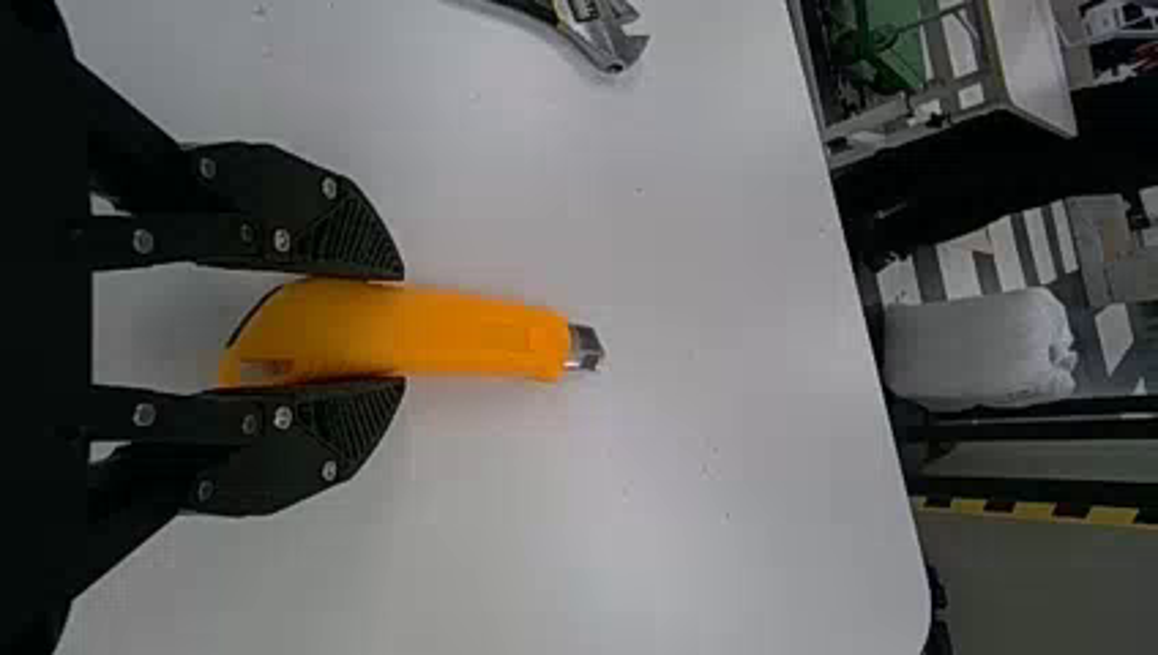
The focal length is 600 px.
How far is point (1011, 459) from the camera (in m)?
2.062
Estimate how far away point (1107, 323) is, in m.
5.493
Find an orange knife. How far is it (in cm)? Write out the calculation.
Pixel: (471, 331)
Opposite edges: (235, 333), (582, 327)
Apparent size = sqrt((582 - 235)^2 + (333 - 327)^2) = 347 px
True size: about 13.1 cm
Depth = focal length * true size / apparent size = 600 * 13.1 / 347 = 22.7 cm
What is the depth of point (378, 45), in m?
0.225
